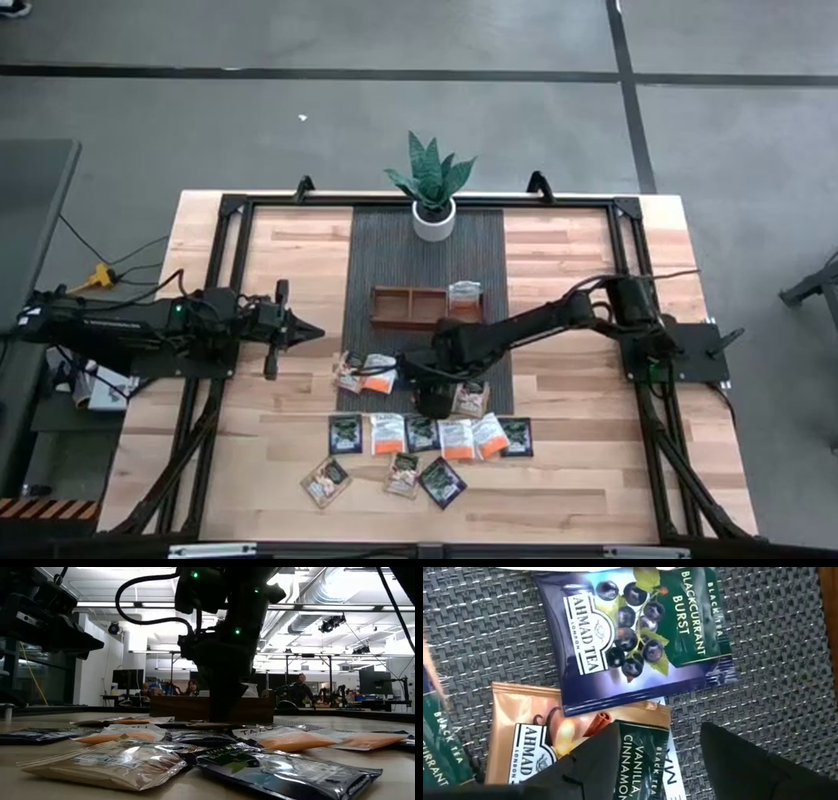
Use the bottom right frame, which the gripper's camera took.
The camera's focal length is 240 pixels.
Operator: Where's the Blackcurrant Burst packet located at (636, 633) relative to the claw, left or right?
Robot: Left.
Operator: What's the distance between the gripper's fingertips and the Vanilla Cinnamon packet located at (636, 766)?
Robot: 1.9 centimeters from the fingertips.
